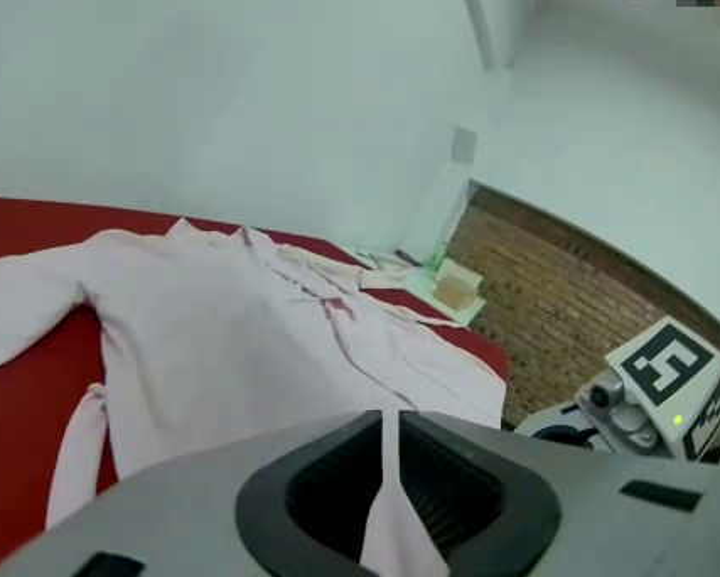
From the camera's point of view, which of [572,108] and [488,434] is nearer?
[488,434]

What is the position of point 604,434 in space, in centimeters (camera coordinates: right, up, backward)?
(17.1, -10.6, -11.9)

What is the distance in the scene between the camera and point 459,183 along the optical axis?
56.89 inches

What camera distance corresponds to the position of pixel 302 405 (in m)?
0.239

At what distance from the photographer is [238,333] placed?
0.933 feet

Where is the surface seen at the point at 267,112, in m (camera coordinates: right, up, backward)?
(-0.254, 0.466, -0.586)

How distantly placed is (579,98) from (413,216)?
1.333 metres

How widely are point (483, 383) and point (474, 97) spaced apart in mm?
1643

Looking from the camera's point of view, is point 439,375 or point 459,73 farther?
point 459,73

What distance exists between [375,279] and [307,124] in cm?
51.7

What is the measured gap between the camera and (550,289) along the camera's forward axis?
1.334m

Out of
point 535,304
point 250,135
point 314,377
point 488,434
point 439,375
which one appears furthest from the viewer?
point 535,304

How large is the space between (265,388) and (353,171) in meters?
0.899

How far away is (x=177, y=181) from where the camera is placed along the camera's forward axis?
0.522 meters

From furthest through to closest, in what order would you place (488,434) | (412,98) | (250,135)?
(412,98) → (250,135) → (488,434)

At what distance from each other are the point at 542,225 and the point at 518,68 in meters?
1.104

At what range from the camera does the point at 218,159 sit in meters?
0.568

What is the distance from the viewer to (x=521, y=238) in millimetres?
1425

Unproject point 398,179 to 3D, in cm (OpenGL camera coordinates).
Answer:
(18.5, 53.9, -118.9)

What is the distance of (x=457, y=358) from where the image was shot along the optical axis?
1.573 feet

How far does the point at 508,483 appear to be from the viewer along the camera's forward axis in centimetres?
4.8

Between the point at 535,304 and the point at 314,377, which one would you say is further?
the point at 535,304

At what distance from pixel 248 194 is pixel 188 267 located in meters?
0.413
